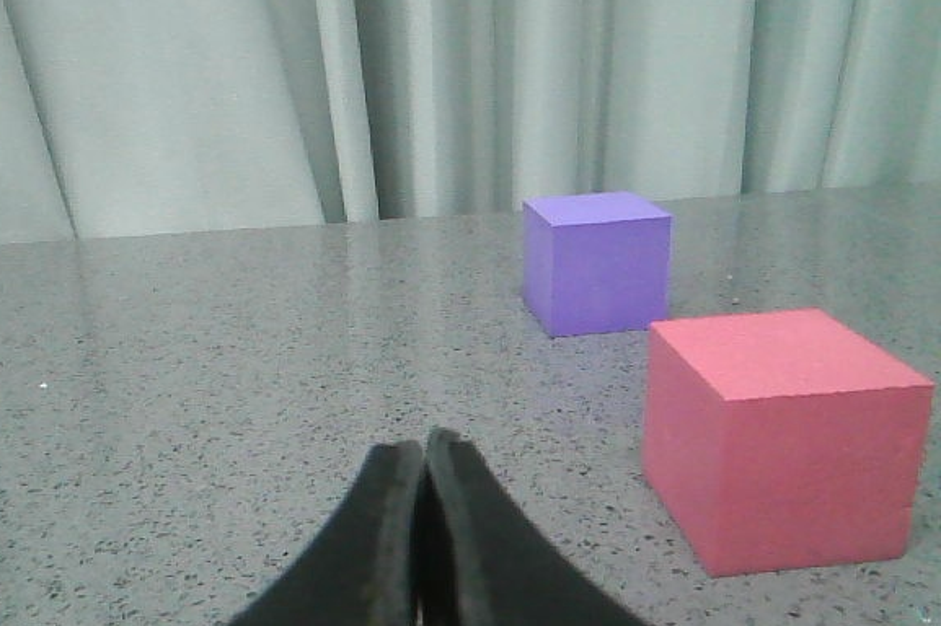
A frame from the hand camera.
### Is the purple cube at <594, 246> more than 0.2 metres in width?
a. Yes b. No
b

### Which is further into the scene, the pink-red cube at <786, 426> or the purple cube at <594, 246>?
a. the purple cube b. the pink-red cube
a

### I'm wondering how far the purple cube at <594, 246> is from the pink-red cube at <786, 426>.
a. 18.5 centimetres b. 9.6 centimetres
a

